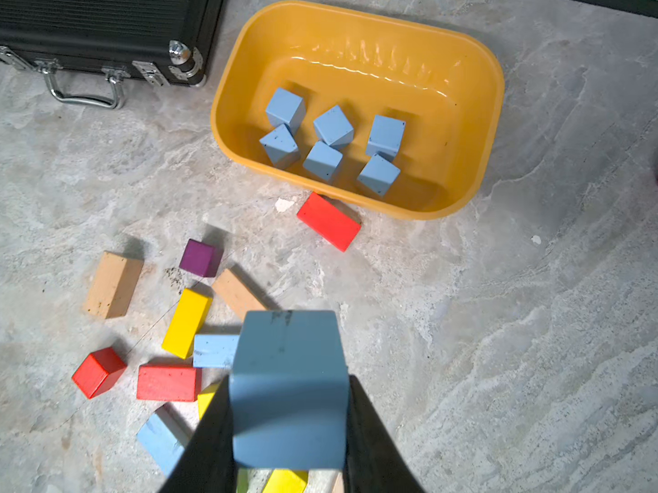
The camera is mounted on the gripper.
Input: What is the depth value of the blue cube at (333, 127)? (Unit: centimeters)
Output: Around 31.0 centimeters
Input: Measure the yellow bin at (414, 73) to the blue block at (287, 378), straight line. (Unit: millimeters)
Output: Around 336 millimeters
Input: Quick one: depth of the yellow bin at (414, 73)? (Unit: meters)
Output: Around 0.325 meters
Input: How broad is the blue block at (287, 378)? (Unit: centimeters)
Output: Around 3.1 centimeters
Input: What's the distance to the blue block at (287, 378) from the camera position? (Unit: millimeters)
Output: Around 79 millimeters
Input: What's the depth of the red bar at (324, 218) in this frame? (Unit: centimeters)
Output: Around 31.4 centimeters
